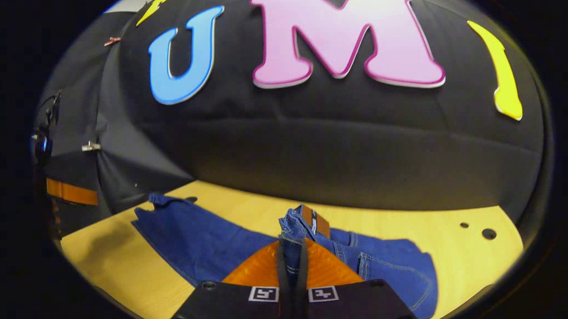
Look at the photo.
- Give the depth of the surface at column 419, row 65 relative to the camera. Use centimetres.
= 21.6
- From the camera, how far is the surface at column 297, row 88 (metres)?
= 0.326
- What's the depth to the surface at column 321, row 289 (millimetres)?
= 61
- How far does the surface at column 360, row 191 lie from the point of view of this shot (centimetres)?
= 38.7
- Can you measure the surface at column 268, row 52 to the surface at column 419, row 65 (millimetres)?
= 306
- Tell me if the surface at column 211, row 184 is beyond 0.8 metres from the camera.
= No.
